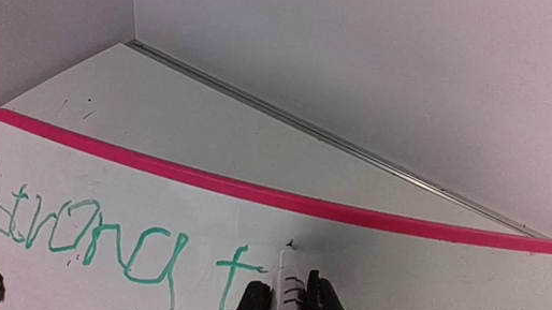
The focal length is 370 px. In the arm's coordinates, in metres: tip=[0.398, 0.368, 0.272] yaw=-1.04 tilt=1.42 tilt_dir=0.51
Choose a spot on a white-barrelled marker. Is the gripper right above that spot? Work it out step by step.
White-barrelled marker: pixel (286, 296)
Going straight down, the gripper lands at: (294, 294)
Offset right in the picture ~ -0.004 m
Offset up in the picture ~ -0.006 m
Picture right, in the arm's axes = (cos(yaw), sin(yaw)) = (cos(-1.04), sin(-1.04)) = (0.506, -0.862)
Picture up, in the arm's axes = (-sin(yaw), cos(yaw)) = (0.862, 0.506)
Move = offset right * picture right + offset up * picture up = -0.004 * (0.506, -0.862) + (-0.006) * (0.862, 0.506) = (-0.007, 0.000) m
Target = tip + move = (0.398, 0.368) + (-0.007, 0.000) = (0.391, 0.368) m
Distance to move = sqrt((-0.007)**2 + 0.000**2) = 0.007 m
Lined up (within 0.02 m)? 0.007 < 0.02, so yes
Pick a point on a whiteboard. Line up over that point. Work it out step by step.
Whiteboard: pixel (445, 304)
Going straight down, the gripper lands at: (294, 294)
Offset right in the picture ~ 0.081 m
Offset up in the picture ~ 0.021 m (measured parallel to the ground, though from here the point appears below the landing spot)
Picture right, in the arm's axes = (cos(yaw), sin(yaw)) = (cos(-1.04), sin(-1.04)) = (0.506, -0.862)
Picture up, in the arm's axes = (-sin(yaw), cos(yaw)) = (0.862, 0.506)
Move = offset right * picture right + offset up * picture up = 0.081 * (0.506, -0.862) + 0.021 * (0.862, 0.506) = (0.059, -0.059) m
Target = tip + move = (0.398, 0.368) + (0.059, -0.059) = (0.457, 0.309) m
Distance to move = sqrt(0.059**2 + (-0.059)**2) = 0.083 m
Lined up before the move (within 0.02 m)? 0.083 >= 0.02, so no
